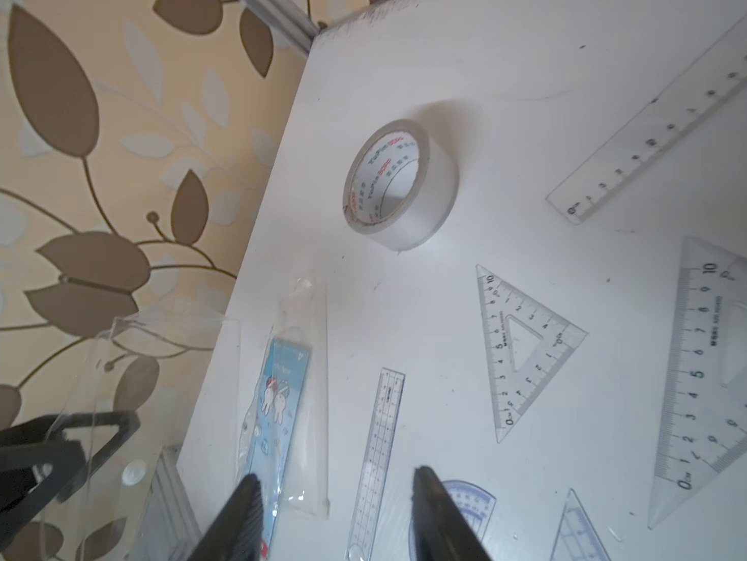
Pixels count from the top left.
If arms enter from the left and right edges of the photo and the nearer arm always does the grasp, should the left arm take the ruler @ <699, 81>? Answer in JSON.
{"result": "no"}

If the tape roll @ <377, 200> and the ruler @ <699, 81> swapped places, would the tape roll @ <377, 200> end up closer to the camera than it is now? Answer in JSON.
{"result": "yes"}

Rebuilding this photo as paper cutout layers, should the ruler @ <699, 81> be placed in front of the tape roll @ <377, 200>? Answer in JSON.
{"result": "yes"}

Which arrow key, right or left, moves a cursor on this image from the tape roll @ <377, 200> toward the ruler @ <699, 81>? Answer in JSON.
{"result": "right"}

